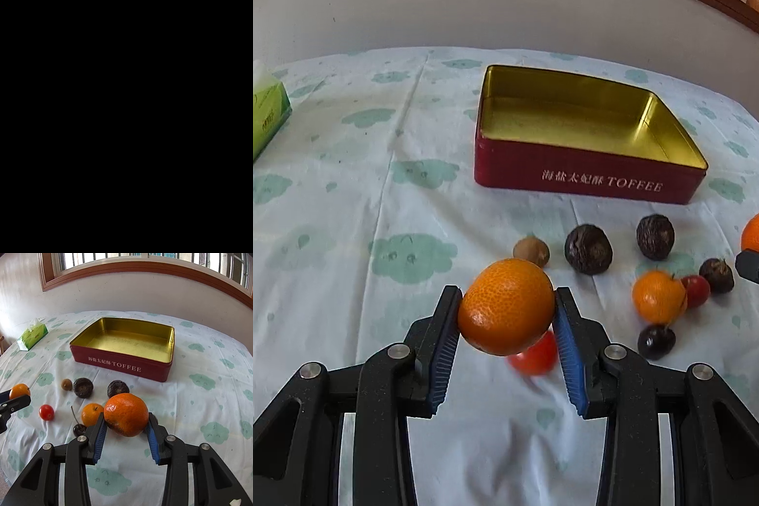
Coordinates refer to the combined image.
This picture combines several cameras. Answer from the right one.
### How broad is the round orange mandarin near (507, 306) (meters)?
0.032 m

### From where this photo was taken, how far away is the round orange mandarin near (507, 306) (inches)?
4.0 in

